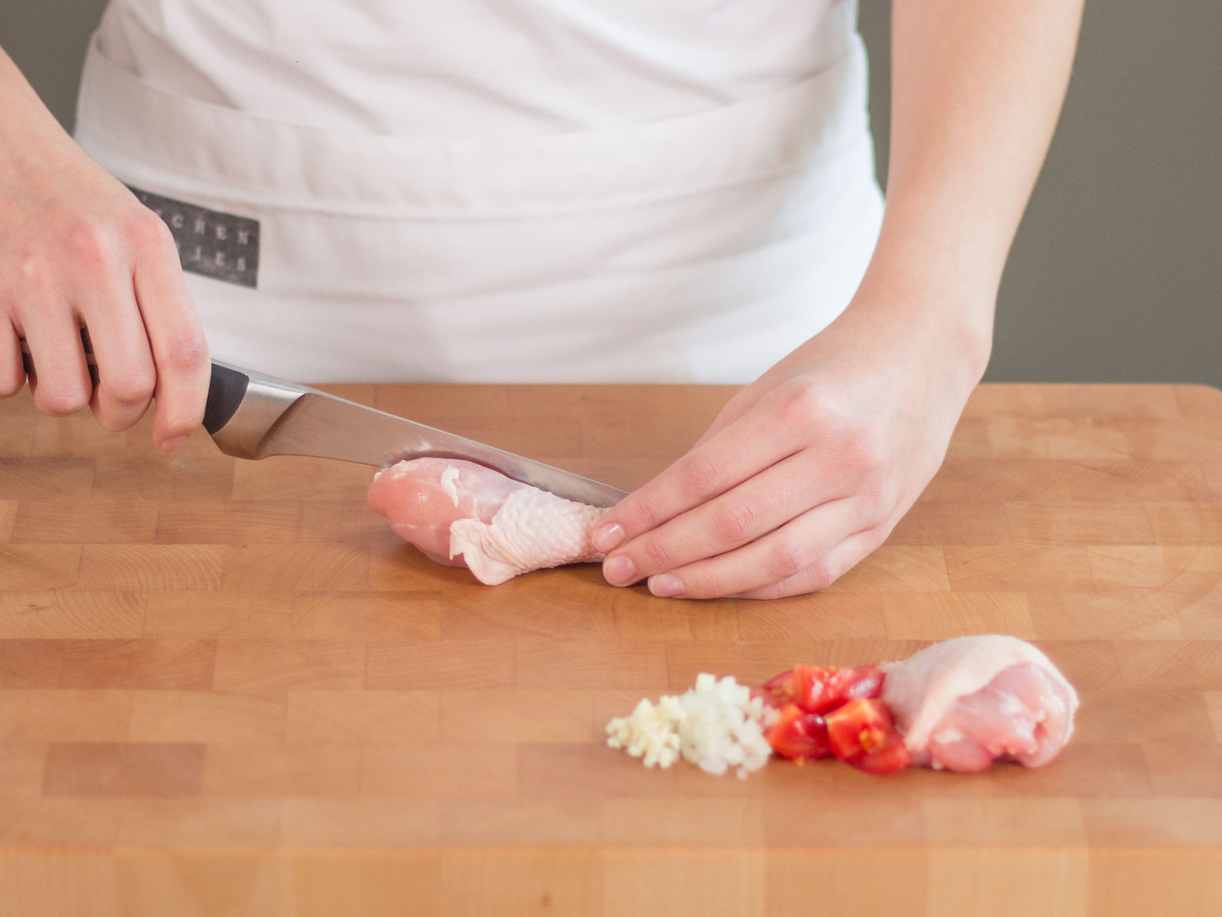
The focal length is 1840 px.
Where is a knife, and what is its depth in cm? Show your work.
Pixel: (347, 430)
Edge pixels: (24, 357), (626, 494)
Apparent size = sqrt((626 - 24)^2 + (494 - 357)^2) = 617 px
Actual size ≈ 25.1 cm
Distance = focal length * actual size / apparent size = 1840 * 25.1 / 617 = 74.9 cm
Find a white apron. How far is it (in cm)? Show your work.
Pixel: (516, 237)
Edge pixels: (82, 145), (870, 243)
Apparent size = sqrt((870 - 82)^2 + (243 - 145)^2) = 794 px
Actual size ≈ 37.2 cm
Distance = focal length * actual size / apparent size = 1840 * 37.2 / 794 = 86.2 cm
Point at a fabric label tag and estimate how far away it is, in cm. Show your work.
Pixel: (209, 239)
Edge pixels: (127, 186), (258, 270)
Apparent size = sqrt((258 - 127)^2 + (270 - 186)^2) = 156 px
Actual size ≈ 7.3 cm
Distance = focal length * actual size / apparent size = 1840 * 7.3 / 156 = 86.1 cm
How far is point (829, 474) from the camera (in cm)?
71.5
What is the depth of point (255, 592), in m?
0.725
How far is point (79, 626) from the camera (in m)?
0.704
